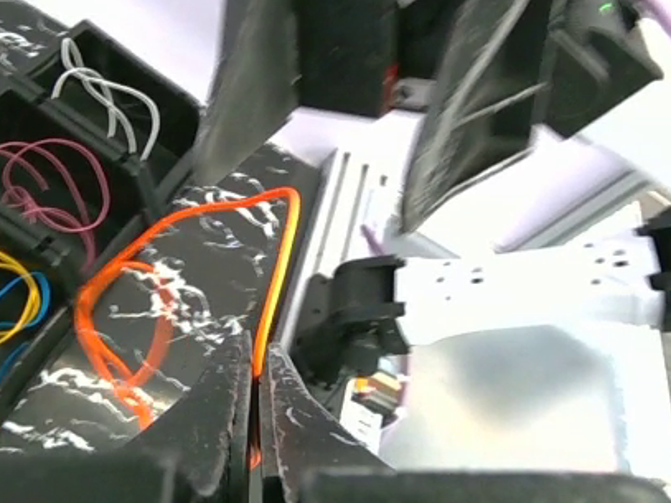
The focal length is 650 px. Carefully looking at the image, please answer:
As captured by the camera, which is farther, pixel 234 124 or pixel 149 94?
pixel 149 94

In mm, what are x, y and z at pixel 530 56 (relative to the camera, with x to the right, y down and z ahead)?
(63, -64, 220)

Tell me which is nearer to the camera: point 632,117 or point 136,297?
point 632,117

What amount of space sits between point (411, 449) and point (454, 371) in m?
0.703

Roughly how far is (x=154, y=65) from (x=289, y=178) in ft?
0.735

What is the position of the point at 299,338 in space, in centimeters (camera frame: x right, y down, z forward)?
(-3.7, 8.6, 63.2)

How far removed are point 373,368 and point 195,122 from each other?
0.310m

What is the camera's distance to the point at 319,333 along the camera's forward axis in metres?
0.600

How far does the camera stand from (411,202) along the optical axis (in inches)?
7.53

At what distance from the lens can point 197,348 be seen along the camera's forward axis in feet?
1.962

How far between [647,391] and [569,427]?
187 mm

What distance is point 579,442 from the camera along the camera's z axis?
2.692 ft

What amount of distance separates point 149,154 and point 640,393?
0.734 meters

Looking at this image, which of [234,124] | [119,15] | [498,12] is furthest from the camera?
[119,15]

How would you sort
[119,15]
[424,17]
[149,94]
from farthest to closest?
[119,15] > [149,94] > [424,17]

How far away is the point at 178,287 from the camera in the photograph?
620 millimetres

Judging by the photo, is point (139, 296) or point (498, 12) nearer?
point (498, 12)

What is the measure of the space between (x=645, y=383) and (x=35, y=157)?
33.57 inches

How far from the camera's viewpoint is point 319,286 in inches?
27.43

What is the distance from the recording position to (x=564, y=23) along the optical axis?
0.312 meters

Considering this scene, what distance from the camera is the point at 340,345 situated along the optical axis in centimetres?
56.8

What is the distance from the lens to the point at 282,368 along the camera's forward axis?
124 millimetres

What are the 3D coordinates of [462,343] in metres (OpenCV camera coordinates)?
(0.152, 0.113, 0.798)
